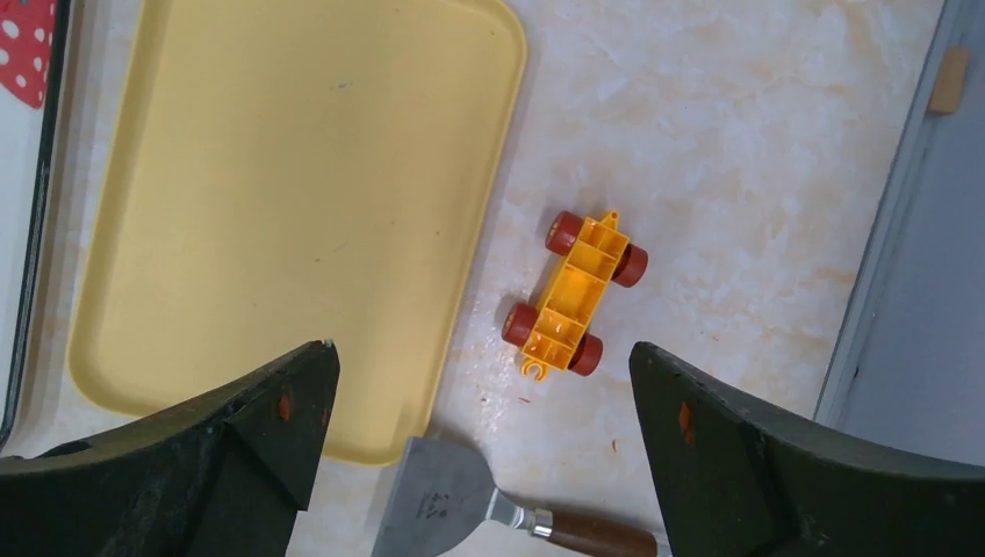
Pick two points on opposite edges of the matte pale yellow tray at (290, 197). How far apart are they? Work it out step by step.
True size ~ 22.7 cm
Opposite edges: (108, 162), (476, 243)
Apparent size = sqrt((476 - 108)**2 + (243 - 162)**2) = 377 px
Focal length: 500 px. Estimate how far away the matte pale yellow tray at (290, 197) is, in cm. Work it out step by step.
Depth = focal length * true size / apparent size = 500 * 22.7 / 377 = 30.1 cm
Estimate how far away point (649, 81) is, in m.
0.334
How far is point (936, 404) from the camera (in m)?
0.343
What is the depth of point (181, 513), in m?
0.076
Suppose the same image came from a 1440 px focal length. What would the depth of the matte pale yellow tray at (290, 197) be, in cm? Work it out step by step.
Depth = focal length * true size / apparent size = 1440 * 22.7 / 377 = 86.7 cm
